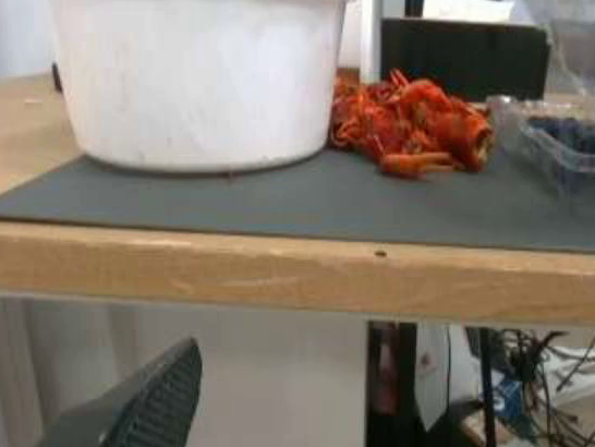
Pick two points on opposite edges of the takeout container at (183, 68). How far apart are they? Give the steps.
Actual size ≈ 18.0 cm
Edge pixels: (57, 64), (335, 75)
Apparent size = √((335 − 57)² + (75 − 64)²) = 278 px
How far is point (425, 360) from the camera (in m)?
1.24
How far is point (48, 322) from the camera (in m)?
0.98
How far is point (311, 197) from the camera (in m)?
0.32
